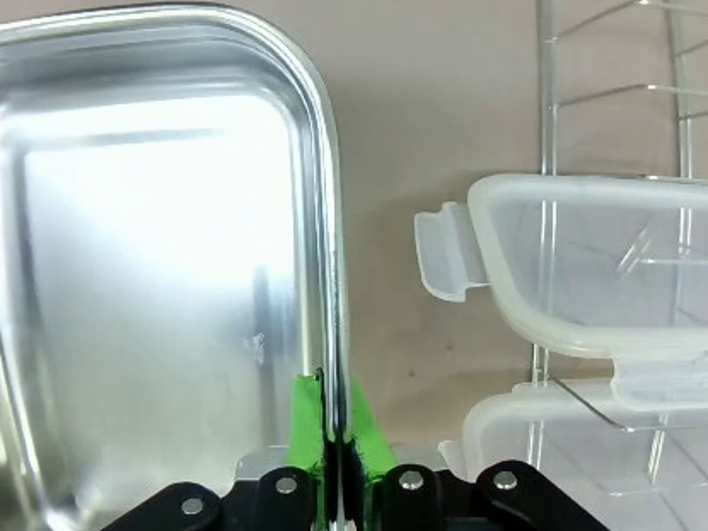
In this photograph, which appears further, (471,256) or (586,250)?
(586,250)

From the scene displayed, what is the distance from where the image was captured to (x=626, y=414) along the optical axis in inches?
14.10

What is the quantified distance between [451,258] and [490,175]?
0.378 ft

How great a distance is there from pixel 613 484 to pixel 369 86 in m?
0.292

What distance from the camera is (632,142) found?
33.2cm

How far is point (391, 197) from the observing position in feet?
1.103

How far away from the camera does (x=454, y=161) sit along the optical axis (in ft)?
1.094

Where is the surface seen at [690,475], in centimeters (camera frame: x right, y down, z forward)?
(23.2, 14.5, 36.6)

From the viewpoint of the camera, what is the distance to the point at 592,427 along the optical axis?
359 mm

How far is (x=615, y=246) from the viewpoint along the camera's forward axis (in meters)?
0.342

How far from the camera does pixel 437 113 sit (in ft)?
1.081

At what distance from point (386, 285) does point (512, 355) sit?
3.37 inches

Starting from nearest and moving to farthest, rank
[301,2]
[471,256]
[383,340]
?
[471,256]
[301,2]
[383,340]

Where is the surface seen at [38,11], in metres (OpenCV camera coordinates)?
(-0.187, -0.151, 0.314)

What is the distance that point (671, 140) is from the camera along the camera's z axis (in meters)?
0.332

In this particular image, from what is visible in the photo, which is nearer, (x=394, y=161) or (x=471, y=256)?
(x=471, y=256)

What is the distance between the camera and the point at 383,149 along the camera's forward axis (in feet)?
1.089

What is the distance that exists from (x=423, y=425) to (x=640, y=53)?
253 mm

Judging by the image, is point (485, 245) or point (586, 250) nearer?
point (485, 245)

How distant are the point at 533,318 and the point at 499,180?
0.135 meters

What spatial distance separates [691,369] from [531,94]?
7.66 inches

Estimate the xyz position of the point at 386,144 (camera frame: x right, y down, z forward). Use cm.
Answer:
(1.8, -6.5, 33.2)

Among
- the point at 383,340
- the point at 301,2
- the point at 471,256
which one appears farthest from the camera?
the point at 383,340
